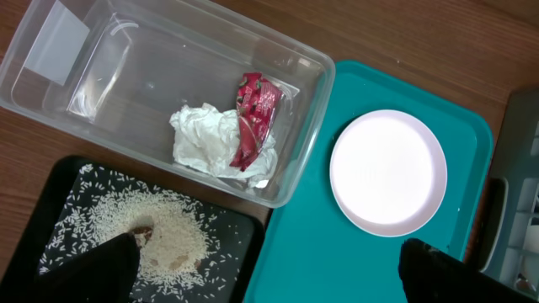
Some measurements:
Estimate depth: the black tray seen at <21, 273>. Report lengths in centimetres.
33.6
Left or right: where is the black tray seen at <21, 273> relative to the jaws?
left
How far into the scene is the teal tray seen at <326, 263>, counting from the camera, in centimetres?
39.8
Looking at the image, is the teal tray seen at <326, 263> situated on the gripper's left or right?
right
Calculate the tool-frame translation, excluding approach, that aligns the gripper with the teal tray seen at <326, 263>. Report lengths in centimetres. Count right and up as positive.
[8.2, -24.9]
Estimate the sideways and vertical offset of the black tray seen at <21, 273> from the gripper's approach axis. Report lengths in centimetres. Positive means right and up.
[-30.8, -21.0]
